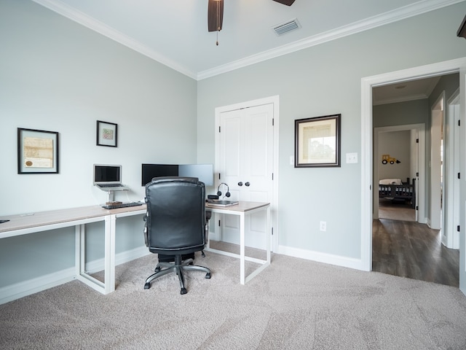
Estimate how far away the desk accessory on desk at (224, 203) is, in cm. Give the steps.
Endpoints: (207, 202), (238, 203)
True span ≈ 35.6 cm
Span in the image = sqrt((238 - 207)^2 + (203 - 202)^2) = 31 px
Focal length ≈ 230 px
Distance = focal length * true span / span in the image = 230 * 35.6 / 31 = 264.1 cm
